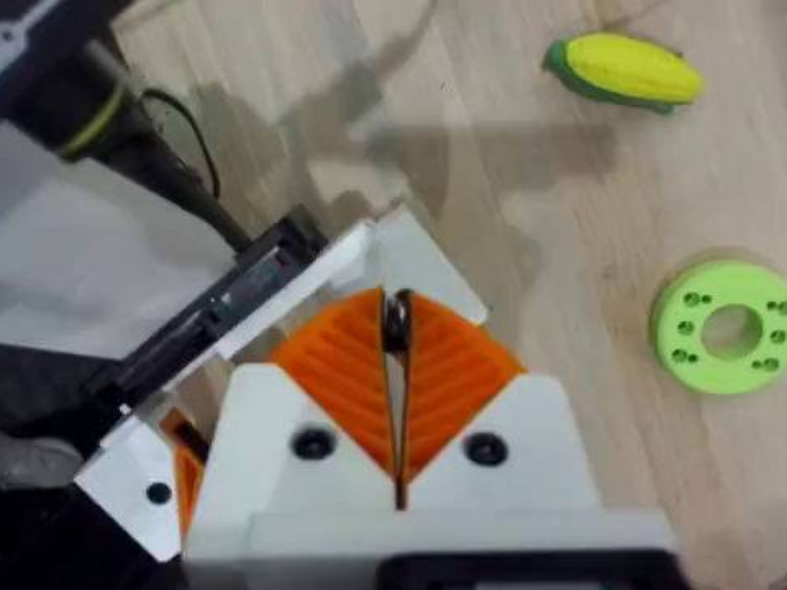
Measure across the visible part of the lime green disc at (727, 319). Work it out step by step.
Actual size ≈ 8.8 cm
Endpoints: (727, 261), (727, 394)
Size in pixels = 394 − 261 = 133 px
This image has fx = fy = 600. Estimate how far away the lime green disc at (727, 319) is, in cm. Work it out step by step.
Distance from the camera = focal length × actual size / size in pixels = 600 × 8.8 / 133 = 39.7 cm
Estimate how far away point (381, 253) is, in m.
0.22
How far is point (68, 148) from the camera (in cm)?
12.1
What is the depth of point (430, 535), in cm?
10.6
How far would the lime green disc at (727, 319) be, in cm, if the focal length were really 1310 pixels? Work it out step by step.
Distance from the camera = focal length × actual size / size in pixels = 1310 × 8.8 / 133 = 86.7 cm
